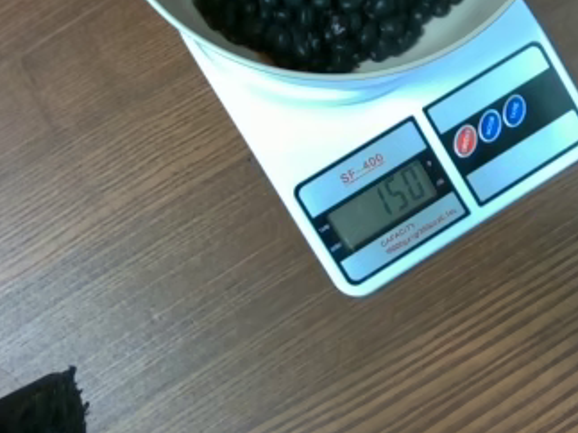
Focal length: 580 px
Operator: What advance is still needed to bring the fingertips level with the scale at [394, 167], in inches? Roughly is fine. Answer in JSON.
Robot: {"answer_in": 7}
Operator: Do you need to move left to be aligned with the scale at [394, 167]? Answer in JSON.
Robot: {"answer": false}
